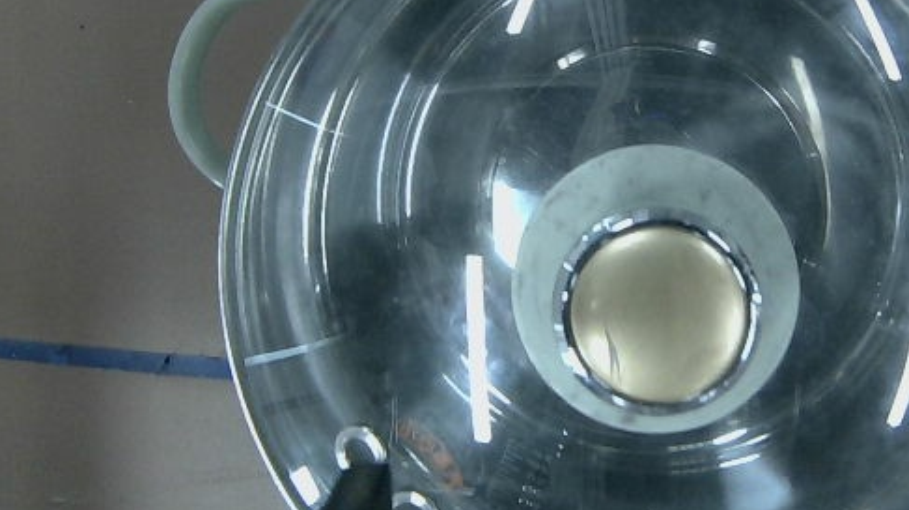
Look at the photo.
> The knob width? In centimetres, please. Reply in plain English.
That'd be about 6.8 cm.
